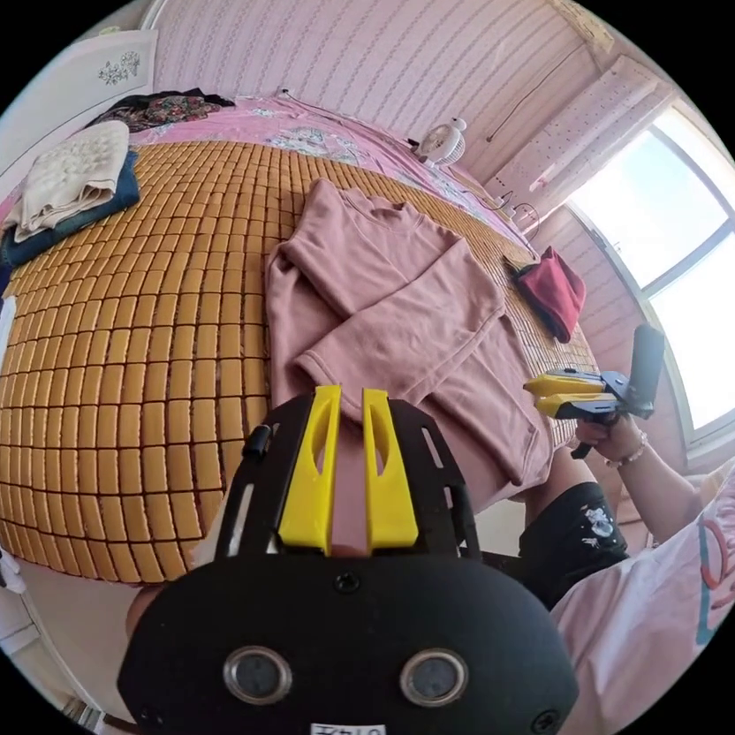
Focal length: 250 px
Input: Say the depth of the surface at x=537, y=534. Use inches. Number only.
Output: 13.2
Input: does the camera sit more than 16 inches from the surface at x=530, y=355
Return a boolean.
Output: True
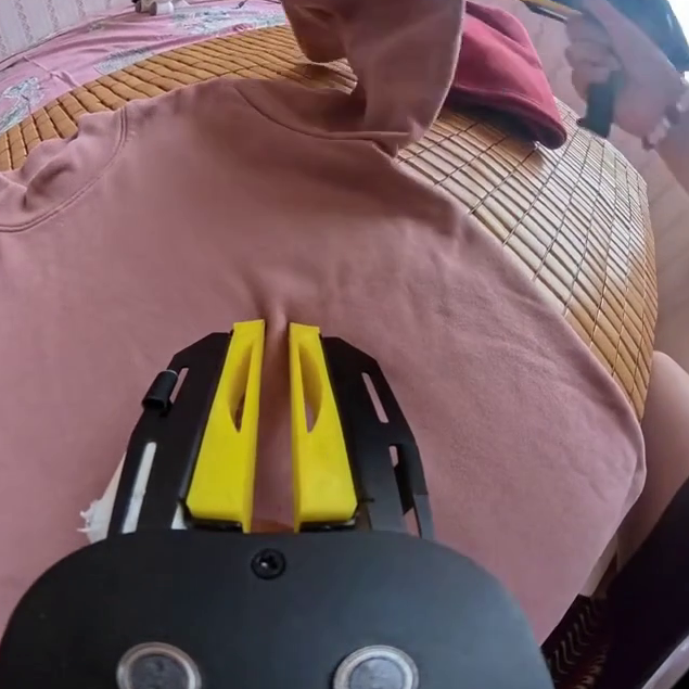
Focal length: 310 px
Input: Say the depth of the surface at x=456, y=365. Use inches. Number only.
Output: 7.1
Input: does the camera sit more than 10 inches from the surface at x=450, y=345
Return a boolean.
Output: False
